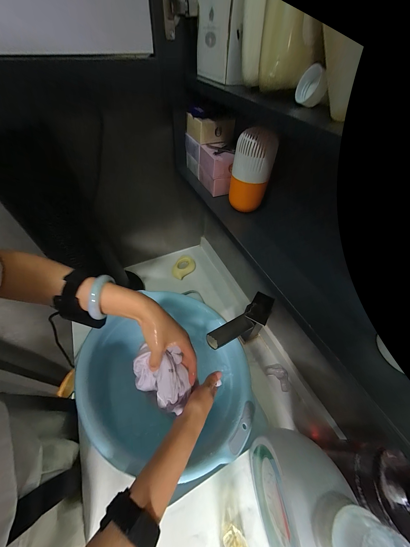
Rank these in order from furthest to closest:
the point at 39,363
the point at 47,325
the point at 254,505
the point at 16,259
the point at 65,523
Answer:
1. the point at 39,363
2. the point at 47,325
3. the point at 254,505
4. the point at 65,523
5. the point at 16,259

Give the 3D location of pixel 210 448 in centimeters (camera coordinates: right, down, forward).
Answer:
(1.0, 31.4, 34.4)

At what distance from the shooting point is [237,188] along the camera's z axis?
33.1 centimetres

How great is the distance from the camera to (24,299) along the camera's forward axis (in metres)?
0.287

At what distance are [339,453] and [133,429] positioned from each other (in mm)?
391

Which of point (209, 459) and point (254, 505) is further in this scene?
point (254, 505)

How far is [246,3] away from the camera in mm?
242

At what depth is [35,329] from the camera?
0.727 metres

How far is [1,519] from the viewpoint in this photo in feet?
0.615

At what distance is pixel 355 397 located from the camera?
30.9 centimetres

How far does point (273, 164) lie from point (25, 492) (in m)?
0.566

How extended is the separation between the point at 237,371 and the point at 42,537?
0.409 metres

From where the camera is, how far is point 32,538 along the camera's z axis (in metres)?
0.251

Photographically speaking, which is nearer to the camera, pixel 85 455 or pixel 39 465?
pixel 39 465

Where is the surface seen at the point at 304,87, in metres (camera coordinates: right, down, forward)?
(0.113, -0.210, 0.217)

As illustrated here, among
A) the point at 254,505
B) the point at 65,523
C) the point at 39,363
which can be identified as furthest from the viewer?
the point at 39,363

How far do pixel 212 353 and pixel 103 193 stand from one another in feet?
1.775

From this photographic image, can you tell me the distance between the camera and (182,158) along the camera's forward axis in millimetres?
548

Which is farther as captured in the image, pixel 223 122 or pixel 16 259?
pixel 223 122

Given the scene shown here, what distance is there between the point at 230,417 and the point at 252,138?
50.9 cm

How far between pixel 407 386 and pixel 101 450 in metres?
0.406

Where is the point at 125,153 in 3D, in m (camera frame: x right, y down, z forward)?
(-0.195, -0.295, 0.473)

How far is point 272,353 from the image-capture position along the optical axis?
1.733 feet
